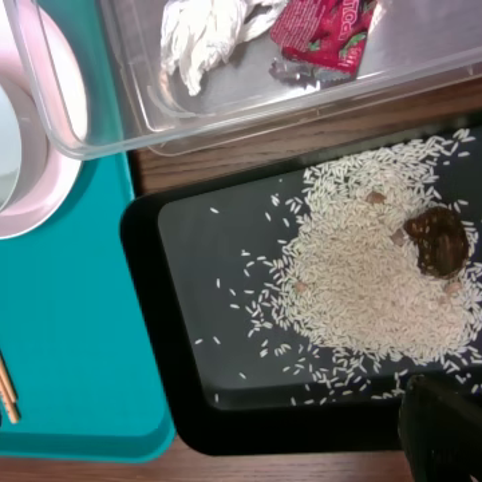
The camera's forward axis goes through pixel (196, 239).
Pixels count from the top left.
Could you estimate the x, y, z coordinates of the brown scrap relative to the camera? I'd like them in centimetres, and the axes are x right, y down, z forward.
Answer: [13.6, 0.1, 24.4]
